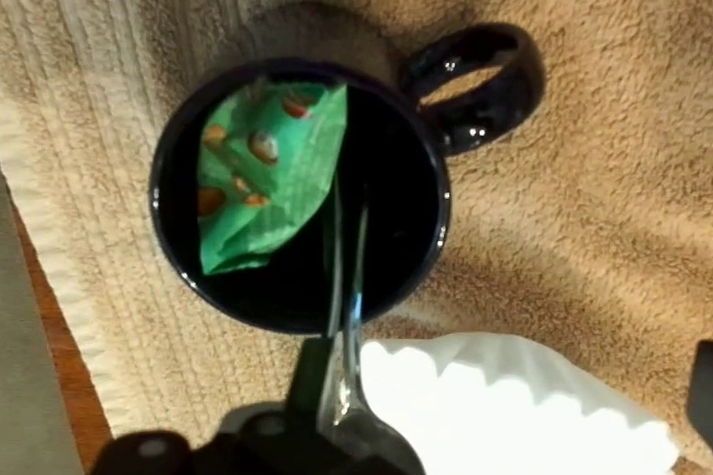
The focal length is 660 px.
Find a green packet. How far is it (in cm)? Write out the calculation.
Pixel: (274, 177)
Opposite edges: (197, 173), (331, 185)
Apparent span = √((331 - 197)² + (185 - 173)²) = 135 px
Actual span ≈ 3.8 cm
Depth = focal length · actual span / apparent span = 660 · 3.8 / 135 = 18.6 cm
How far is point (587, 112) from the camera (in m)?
0.266
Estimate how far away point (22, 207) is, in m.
0.282
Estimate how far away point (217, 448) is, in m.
0.116
